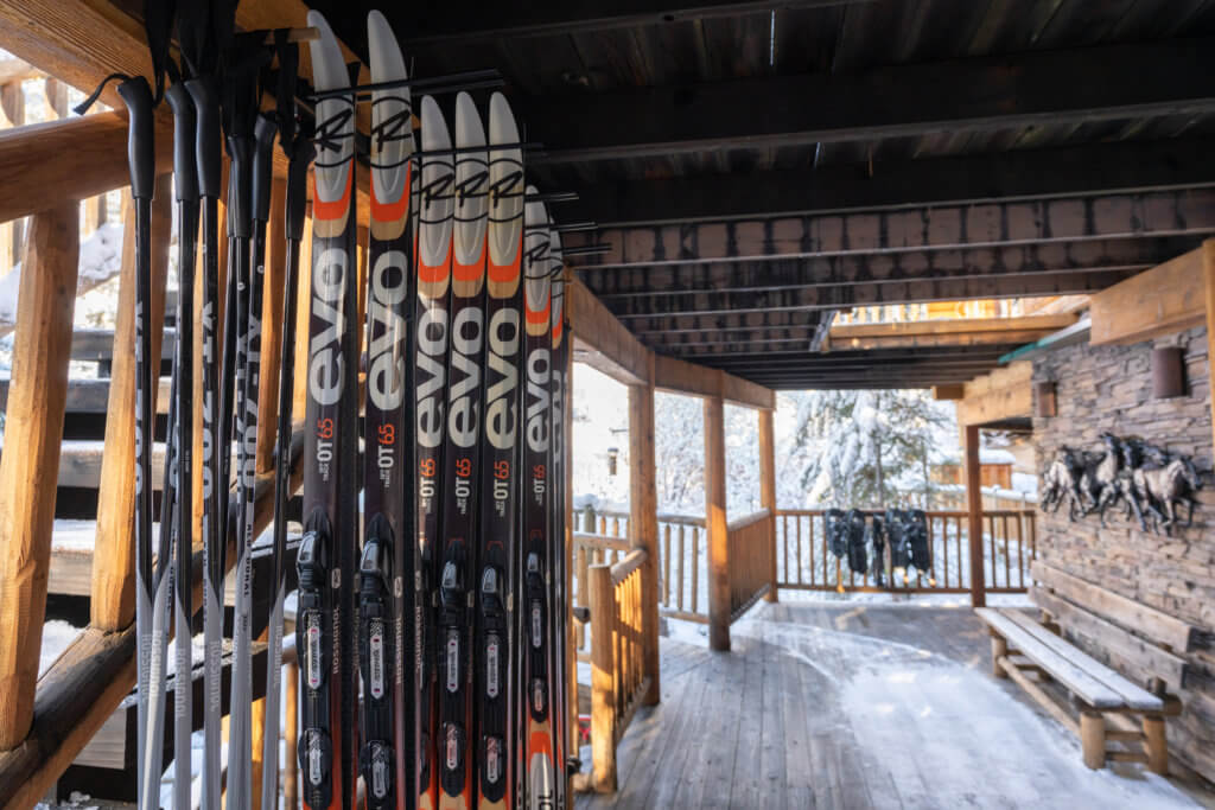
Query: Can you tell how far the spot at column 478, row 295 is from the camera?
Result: Around 245.1cm.
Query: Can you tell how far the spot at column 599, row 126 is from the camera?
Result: Around 286.1cm.
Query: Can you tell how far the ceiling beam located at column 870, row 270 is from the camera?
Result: Around 434.8cm.
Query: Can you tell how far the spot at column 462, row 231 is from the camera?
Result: Around 246.3cm.
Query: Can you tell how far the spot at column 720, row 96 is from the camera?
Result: Around 280.3cm.
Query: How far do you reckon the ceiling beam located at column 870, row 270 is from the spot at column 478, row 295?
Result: Around 264.0cm.
